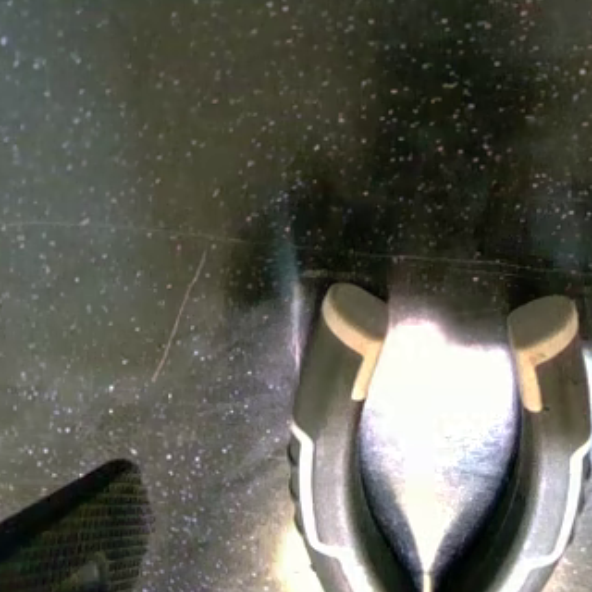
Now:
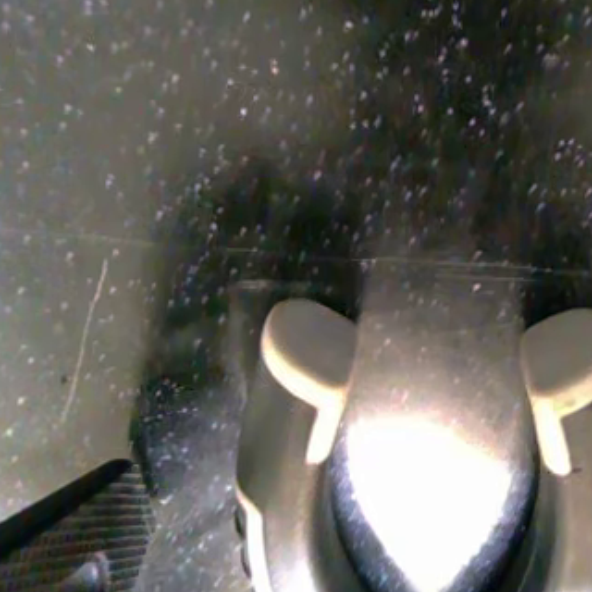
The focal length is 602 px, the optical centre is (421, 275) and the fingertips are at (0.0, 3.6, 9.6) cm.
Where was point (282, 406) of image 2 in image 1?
[336, 354]
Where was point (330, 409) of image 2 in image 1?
[370, 359]
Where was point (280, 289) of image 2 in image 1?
[332, 277]
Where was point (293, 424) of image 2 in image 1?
[344, 369]
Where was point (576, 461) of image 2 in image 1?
[545, 401]
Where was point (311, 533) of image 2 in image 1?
[347, 463]
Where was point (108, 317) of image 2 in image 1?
[200, 296]
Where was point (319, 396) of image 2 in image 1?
[364, 347]
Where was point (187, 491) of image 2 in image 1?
[244, 441]
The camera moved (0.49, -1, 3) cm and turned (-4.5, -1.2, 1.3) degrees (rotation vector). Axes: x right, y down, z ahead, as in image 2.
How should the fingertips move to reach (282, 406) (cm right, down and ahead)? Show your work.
In image 1: (336, 354)
Lens distortion: small
With the camera's turn undone = (336, 354) rotated by (4.5, 1.2, -1.3) degrees = (351, 308)
Parallax in y = 308 − 406 = -98 px
Pixels from centre = 308 − 275 = 33 px
Depth = (focal length × move down − pixels from centre × move ahead) ÷ parallax = (602 × (-1) − 33 × 3) ÷ (-98) = (-602 − 99) ÷ (-98) = -701 ÷ (-98) = 7.2 cm
Right of the camera = (x − centre x) × depth ÷ focal length = (282 − 421) × 7.2 ÷ 602 = -1.7 cm
Down from the camera = (y − centre y) × depth ÷ focal length = (406 − 275) × 7.2 ÷ 602 = 1.6 cm
From the fingertips = (right, down, depth) − fingertips = (-1.7, 1.6, 7.2) − (0.0, 3.6, 9.6) = (-1.7, -2.0, -2.4) cm
Between the fingers? no
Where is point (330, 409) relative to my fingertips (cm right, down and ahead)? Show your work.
In image 1: (370, 359)
Lens distortion: small
With the camera's turn undone = (370, 359) rotated by (4.5, 1.2, -1.3) degrees = (384, 312)
Parallax in y = 312 − 409 = -97 px
Pixels from centre = 312 − 275 = 37 px
Depth = (focal length × move down − pixels from centre × move ahead) ÷ parallax = (602 × (-1) − 37 × 3) ÷ (-97) = (-602 − 111) ÷ (-97) = -713 ÷ (-97) = 7.4 cm
Right of the camera = (x − centre x) × depth ÷ focal length = (330 − 421) × 7.4 ÷ 602 = -1.1 cm
Down from the camera = (y − centre y) × depth ÷ focal length = (409 − 275) × 7.4 ÷ 602 = 1.6 cm
From the fingertips = (right, down, depth) − fingertips = (-1.1, 1.6, 7.4) − (0.0, 3.6, 9.6) = (-1.1, -2.0, -2.2) cm
Between the fingers? no
